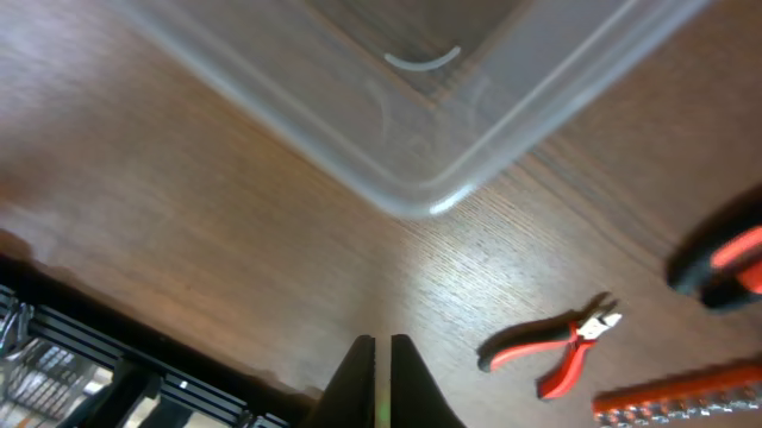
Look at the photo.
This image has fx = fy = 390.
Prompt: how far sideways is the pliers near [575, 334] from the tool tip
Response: right by 14.0 cm

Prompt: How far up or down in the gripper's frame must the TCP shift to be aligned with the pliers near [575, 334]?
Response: down by 12.1 cm

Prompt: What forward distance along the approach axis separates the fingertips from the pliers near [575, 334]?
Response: 14.2 cm

